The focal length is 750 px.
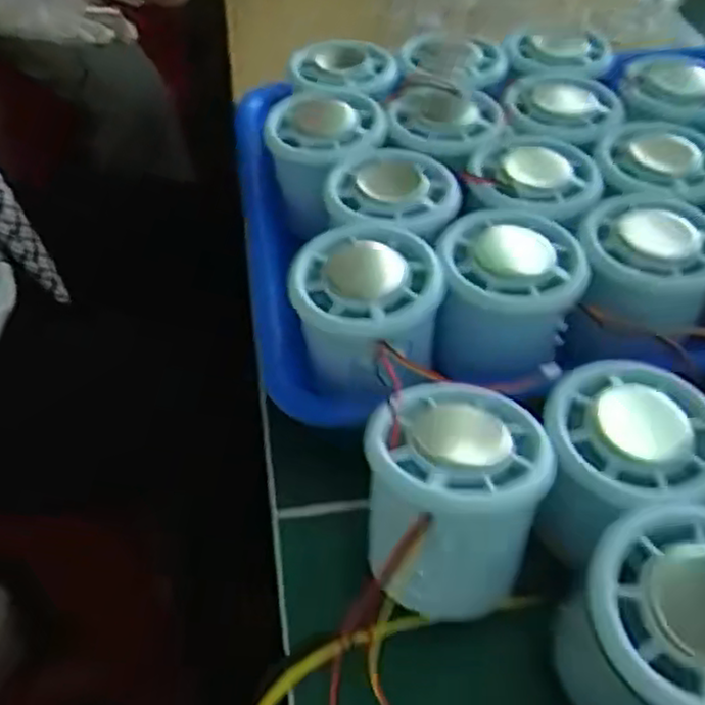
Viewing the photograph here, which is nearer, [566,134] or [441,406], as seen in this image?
[441,406]

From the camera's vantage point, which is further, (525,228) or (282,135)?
(282,135)

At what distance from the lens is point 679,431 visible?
23.8 cm

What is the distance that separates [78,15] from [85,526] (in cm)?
39.9

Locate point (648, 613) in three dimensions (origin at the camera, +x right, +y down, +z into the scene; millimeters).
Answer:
(76, 67, 194)

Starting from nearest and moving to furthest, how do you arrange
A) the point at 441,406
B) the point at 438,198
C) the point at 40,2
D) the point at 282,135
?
the point at 441,406, the point at 438,198, the point at 282,135, the point at 40,2

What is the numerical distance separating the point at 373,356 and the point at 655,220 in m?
0.129

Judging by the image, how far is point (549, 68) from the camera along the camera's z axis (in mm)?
379

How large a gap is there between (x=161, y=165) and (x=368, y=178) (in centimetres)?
75.6

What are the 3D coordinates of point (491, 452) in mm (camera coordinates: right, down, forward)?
(42, 30, 226)

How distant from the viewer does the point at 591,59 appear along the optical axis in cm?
38.8

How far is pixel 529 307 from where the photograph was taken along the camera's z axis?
27.3 centimetres

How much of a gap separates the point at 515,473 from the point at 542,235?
0.370 ft

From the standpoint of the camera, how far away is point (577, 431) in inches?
9.39

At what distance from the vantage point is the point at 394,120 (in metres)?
0.351

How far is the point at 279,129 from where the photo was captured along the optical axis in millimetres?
353

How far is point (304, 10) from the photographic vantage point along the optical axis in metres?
0.577

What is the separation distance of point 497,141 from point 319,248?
10.7 cm

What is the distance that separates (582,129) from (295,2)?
0.325m

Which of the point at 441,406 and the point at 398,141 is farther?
the point at 398,141

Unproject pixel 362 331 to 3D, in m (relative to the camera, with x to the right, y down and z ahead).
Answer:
(0.003, -0.007, 0.263)

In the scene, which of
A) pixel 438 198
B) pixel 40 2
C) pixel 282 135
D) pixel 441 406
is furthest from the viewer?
pixel 40 2

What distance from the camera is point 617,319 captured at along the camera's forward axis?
0.287 m
